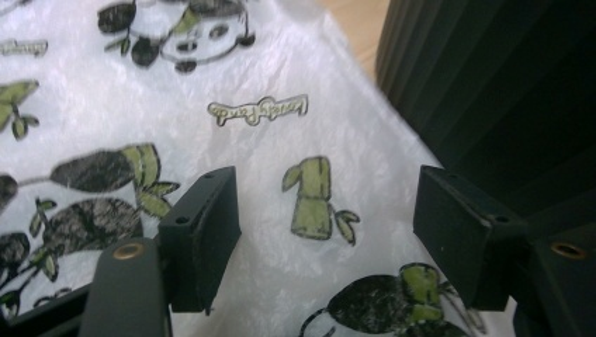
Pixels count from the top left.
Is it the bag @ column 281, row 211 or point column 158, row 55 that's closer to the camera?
bag @ column 281, row 211
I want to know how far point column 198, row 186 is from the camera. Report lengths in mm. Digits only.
83
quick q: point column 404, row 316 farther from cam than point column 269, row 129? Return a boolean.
False
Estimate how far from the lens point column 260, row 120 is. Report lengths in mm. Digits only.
123
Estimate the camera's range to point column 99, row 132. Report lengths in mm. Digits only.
120
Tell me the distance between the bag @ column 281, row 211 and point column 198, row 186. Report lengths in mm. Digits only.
35
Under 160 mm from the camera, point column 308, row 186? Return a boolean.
True
